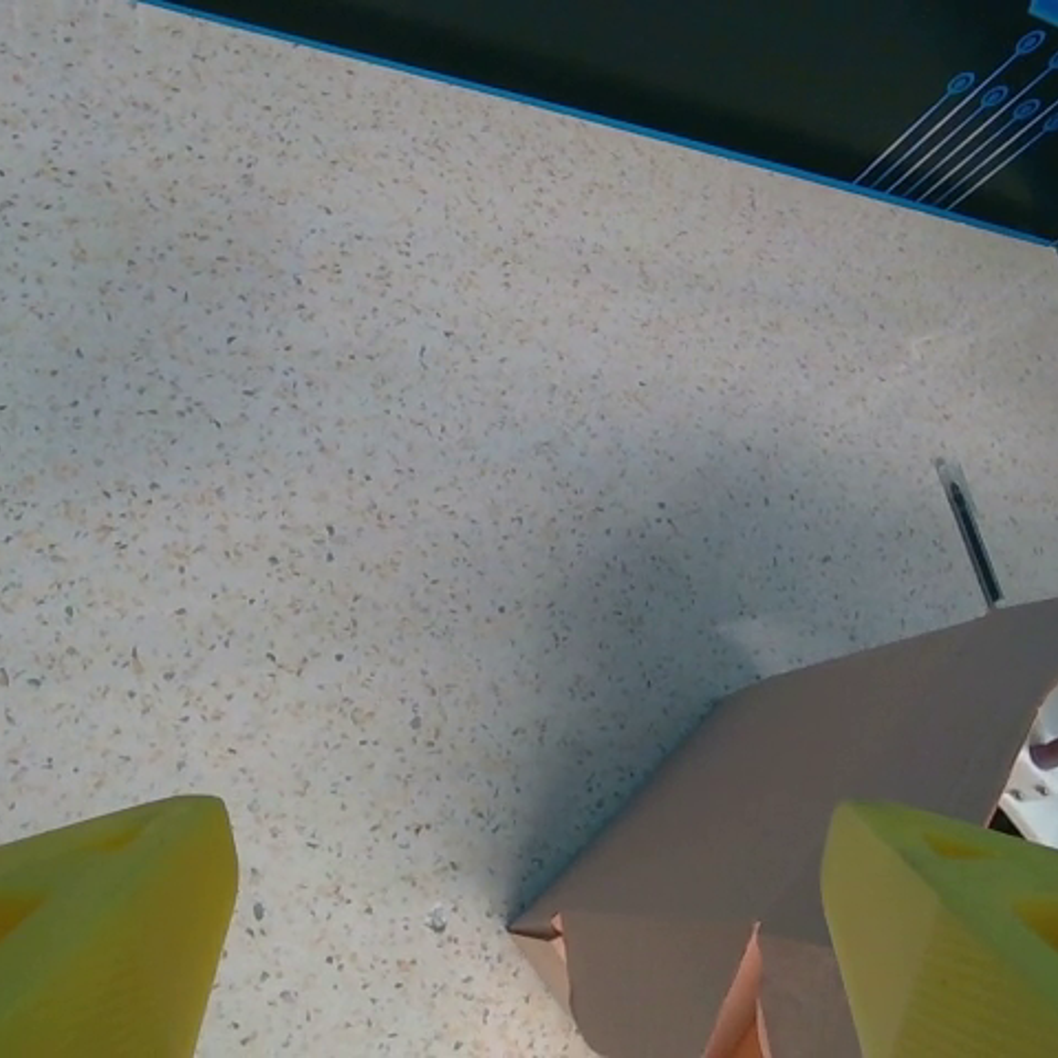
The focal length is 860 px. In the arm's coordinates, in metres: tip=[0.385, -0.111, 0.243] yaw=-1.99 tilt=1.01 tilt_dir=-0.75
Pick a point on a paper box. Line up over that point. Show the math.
Paper box: at (679, 937)
Spot straight below the gripper: (202, 908)
Error right in the image ~ 0.115 m
Error up in the image ~ -0.007 m
Image right, in the arm's axes = (cos(yaw), sin(yaw)) = (cos(-1.99), sin(-1.99)) = (-0.407, -0.913)
Image up, in the arm's axes = (-sin(yaw), cos(yaw)) = (0.913, -0.407)
Move = error right * image right + error up * image up = 0.115 * (-0.407, -0.913) + (-0.007) * (0.913, -0.407) = (-0.053, -0.102) m
New position = tip + move = (0.385, -0.111) + (-0.053, -0.102) = (0.332, -0.213) m
Distance to move = sqrt((-0.053)**2 + (-0.102)**2) = 0.115 m
Already lined up (within 0.02 m)? 0.115 >= 0.02, so no
